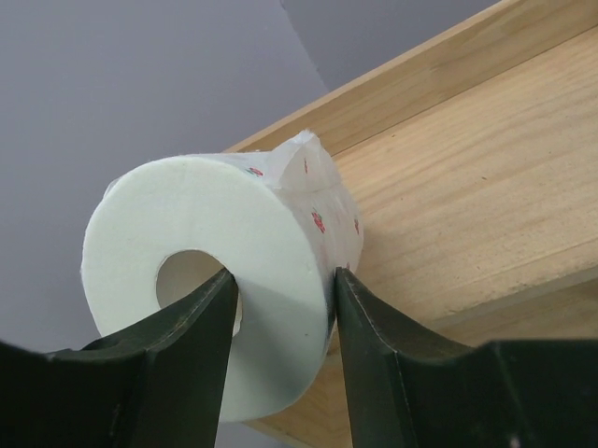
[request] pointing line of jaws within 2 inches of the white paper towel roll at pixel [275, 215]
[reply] yep
